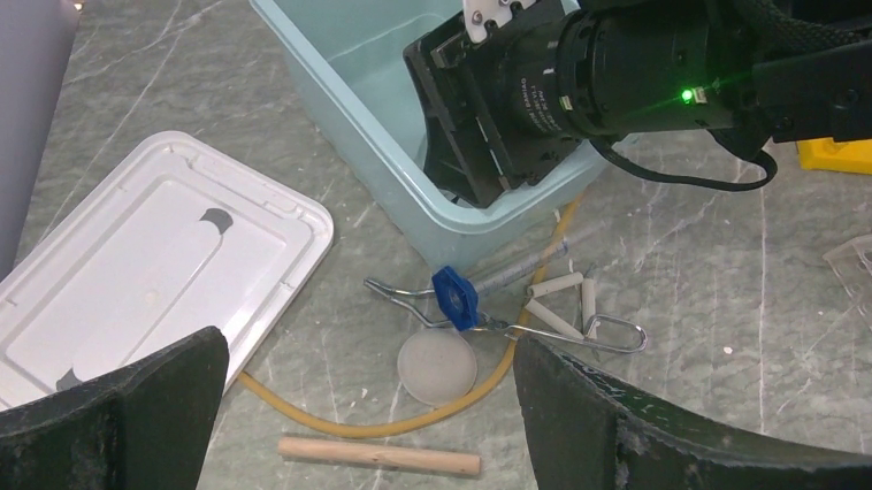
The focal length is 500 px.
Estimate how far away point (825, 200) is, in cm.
48.1
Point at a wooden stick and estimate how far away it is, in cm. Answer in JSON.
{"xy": [420, 459], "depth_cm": 36.6}
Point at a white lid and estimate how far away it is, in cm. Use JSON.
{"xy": [185, 252], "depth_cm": 44.7}
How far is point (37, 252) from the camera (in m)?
0.439
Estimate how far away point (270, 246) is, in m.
0.450
